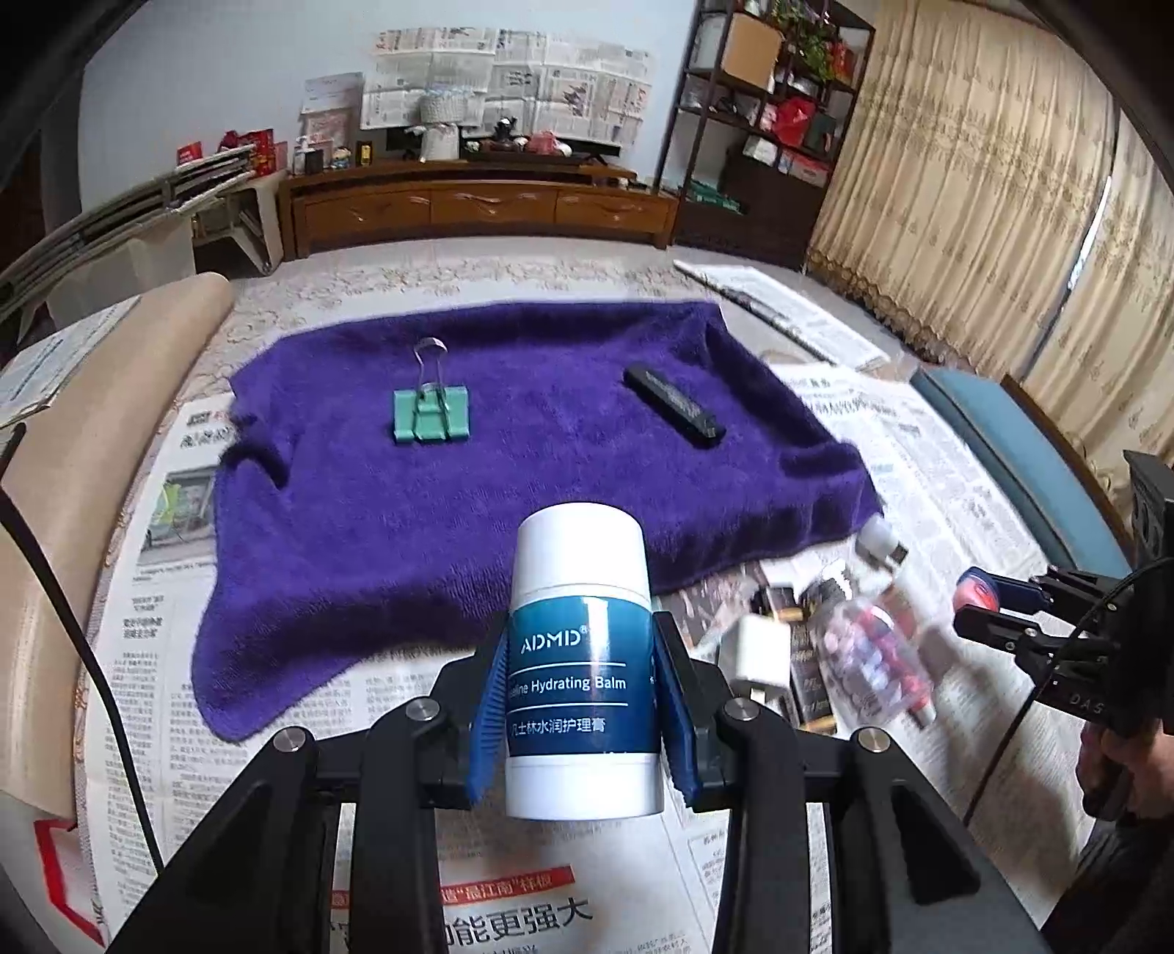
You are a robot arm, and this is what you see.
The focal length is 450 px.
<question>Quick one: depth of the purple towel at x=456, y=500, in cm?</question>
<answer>21cm</answer>
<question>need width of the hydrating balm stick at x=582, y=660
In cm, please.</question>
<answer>3cm</answer>
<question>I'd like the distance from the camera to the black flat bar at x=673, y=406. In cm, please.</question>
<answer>28cm</answer>
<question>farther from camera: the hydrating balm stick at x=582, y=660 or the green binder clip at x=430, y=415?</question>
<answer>the green binder clip</answer>
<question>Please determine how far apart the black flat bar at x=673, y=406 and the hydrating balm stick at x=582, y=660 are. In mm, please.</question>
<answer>220mm</answer>
